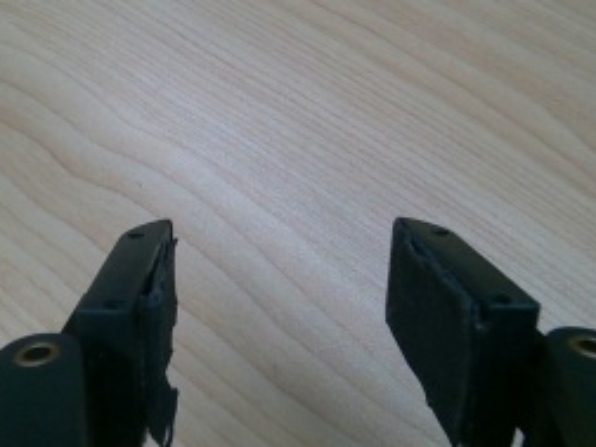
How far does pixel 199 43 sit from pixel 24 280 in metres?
0.11

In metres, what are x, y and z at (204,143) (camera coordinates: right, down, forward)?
(-0.033, -0.028, 0.179)

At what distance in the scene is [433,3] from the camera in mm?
215

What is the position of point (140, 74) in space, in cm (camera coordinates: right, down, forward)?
(-6.0, -5.7, 19.1)

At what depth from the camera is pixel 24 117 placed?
0.18 metres

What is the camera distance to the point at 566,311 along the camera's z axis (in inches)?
6.41

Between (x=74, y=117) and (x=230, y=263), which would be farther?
(x=74, y=117)

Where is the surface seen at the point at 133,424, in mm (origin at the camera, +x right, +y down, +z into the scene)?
(-23, 28, 70)

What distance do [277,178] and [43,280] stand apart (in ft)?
0.27

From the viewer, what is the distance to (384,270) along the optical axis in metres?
0.16

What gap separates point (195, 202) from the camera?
0.17 m

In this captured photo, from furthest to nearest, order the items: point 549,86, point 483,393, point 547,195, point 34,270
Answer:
point 549,86 > point 547,195 > point 34,270 > point 483,393

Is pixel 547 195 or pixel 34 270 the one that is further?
pixel 547 195

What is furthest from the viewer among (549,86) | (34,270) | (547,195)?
(549,86)

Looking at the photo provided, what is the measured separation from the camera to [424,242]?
0.304ft

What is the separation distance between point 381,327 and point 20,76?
16.1 centimetres

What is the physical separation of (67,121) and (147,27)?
5.3cm

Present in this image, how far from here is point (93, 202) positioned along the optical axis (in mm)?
166

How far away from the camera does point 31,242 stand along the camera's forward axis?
15.9 cm

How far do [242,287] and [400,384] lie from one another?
5.3 cm

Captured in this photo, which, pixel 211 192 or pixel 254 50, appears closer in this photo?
pixel 211 192

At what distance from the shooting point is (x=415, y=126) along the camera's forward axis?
188mm
